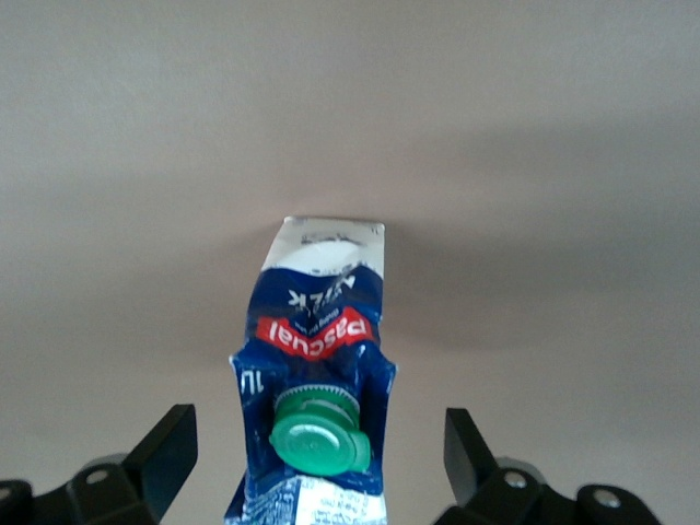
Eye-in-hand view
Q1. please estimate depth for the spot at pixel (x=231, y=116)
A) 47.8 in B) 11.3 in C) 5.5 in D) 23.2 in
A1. B

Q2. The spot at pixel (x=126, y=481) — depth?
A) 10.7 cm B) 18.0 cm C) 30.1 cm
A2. A

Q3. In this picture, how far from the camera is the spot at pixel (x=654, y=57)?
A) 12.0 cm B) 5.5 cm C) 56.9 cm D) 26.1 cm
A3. D

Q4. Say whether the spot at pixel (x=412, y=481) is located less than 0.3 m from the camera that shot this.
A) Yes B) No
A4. B

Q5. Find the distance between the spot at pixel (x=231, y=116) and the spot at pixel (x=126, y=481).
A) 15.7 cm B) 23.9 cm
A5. B

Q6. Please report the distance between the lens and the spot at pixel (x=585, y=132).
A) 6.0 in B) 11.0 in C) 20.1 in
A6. B

